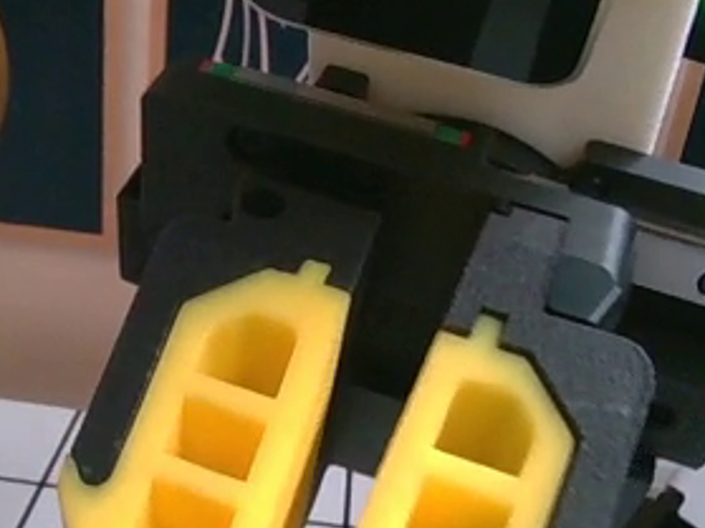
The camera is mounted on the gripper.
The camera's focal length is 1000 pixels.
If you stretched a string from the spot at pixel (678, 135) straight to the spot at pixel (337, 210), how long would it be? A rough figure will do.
596 millimeters

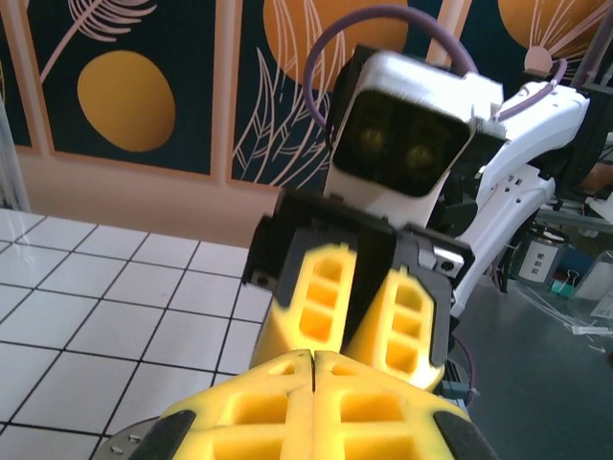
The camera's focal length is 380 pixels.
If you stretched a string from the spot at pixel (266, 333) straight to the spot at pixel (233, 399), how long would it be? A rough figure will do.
55 millimeters

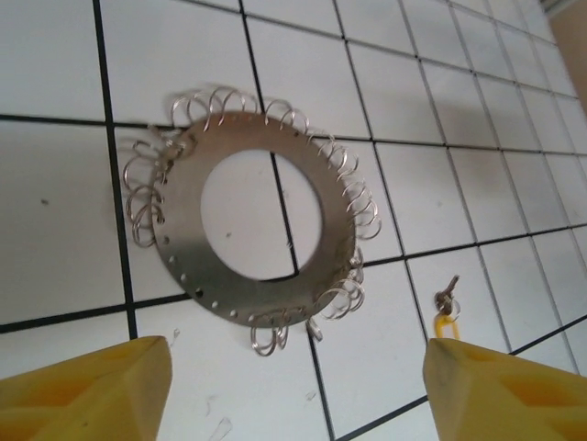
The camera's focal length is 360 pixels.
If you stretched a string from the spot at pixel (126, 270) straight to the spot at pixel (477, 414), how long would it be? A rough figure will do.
166 millimeters

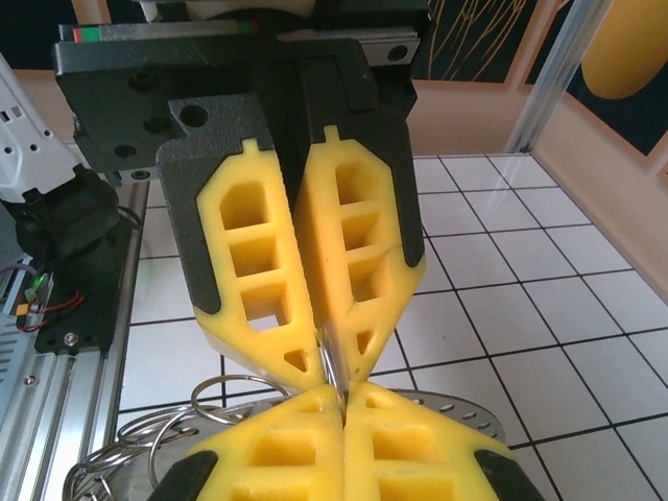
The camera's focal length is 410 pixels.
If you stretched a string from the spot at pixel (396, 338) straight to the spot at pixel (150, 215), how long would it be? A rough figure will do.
375 millimeters

